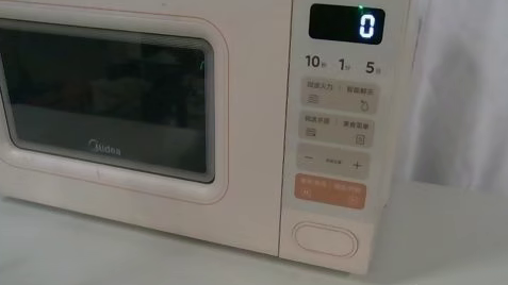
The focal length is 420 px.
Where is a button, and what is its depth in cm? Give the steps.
Location: (324, 238)
Edges: (292, 232), (357, 246)
Apparent size = sqrt((357 - 292)**2 + (246 - 232)**2) = 66 px
Physical size ~ 5.7 cm
Depth = focal length * physical size / apparent size = 420 * 5.7 / 66 = 36.3 cm
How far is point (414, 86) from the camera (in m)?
0.65
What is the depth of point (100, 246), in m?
0.39
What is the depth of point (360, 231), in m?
0.35
